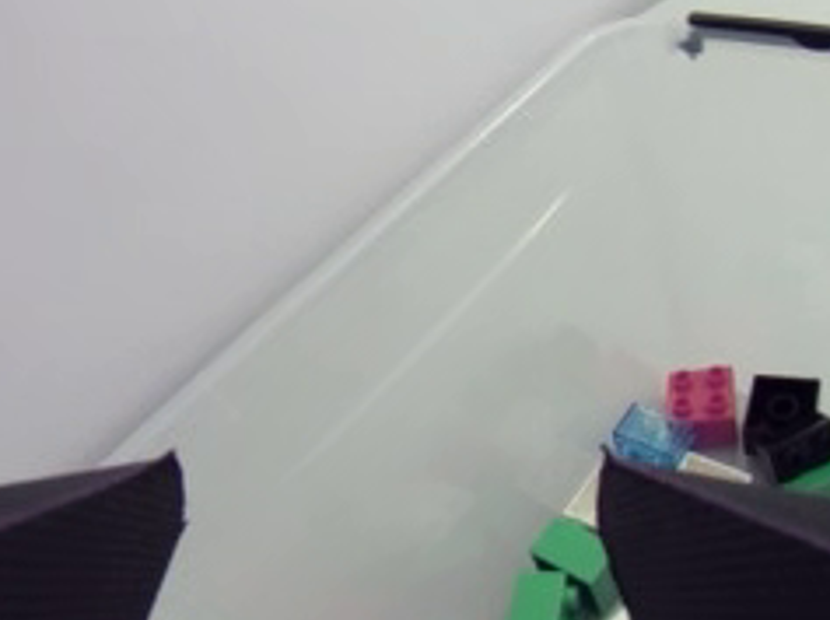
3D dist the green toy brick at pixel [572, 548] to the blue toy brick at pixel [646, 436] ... 6.2cm.
